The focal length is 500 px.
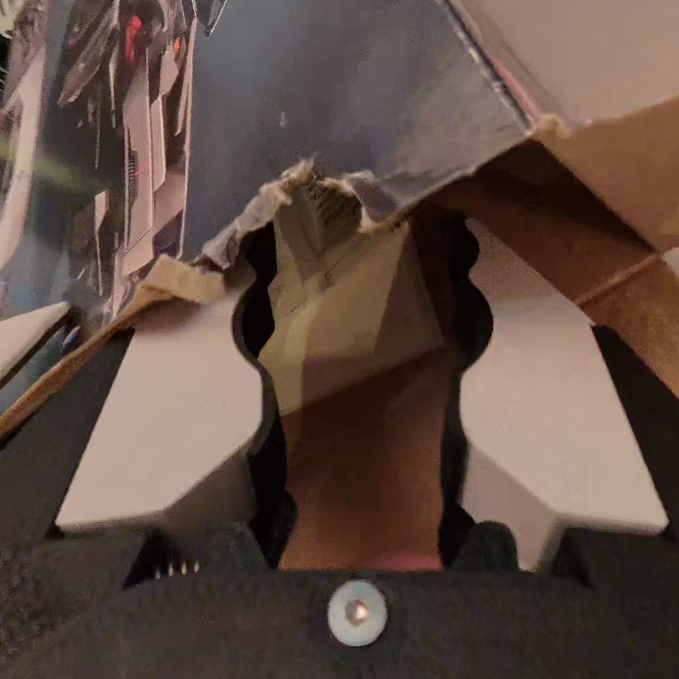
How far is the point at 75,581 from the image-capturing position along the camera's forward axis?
0.061 m

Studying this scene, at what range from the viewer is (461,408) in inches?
3.05

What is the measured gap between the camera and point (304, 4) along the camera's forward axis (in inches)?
4.26

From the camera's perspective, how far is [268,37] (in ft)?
0.380

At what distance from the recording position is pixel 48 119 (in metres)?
0.231

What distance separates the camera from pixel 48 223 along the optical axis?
0.200m

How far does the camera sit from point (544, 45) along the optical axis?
0.479 feet

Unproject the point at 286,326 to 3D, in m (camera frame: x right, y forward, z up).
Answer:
(-0.021, 0.209, 0.007)

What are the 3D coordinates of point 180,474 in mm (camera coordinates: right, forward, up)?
(-21, 71, -17)

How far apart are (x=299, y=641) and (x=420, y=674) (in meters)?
0.011

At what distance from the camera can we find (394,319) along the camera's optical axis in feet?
0.559

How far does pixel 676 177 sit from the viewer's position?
7.6 centimetres

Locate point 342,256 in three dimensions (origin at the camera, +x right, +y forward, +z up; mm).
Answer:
(2, 187, 33)

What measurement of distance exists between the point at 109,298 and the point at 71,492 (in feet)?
0.281
